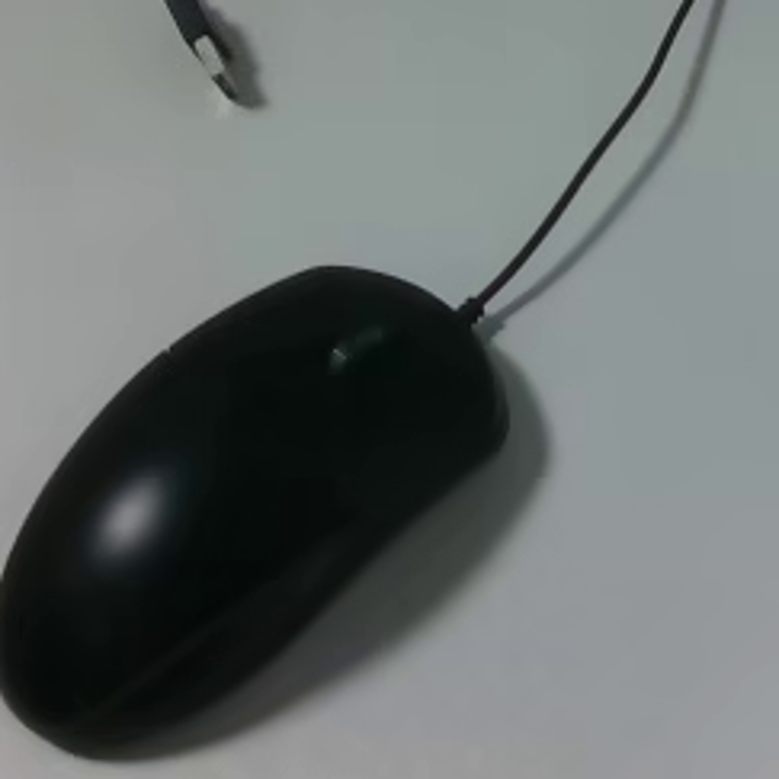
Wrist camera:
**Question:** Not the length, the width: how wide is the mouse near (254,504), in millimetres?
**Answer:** 58 mm

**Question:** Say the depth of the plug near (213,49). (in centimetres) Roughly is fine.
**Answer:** 47 cm

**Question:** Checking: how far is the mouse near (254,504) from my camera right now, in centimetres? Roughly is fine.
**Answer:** 37 cm

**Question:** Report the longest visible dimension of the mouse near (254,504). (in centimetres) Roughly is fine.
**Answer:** 11 cm

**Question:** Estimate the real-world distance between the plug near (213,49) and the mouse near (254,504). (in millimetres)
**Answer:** 141 mm

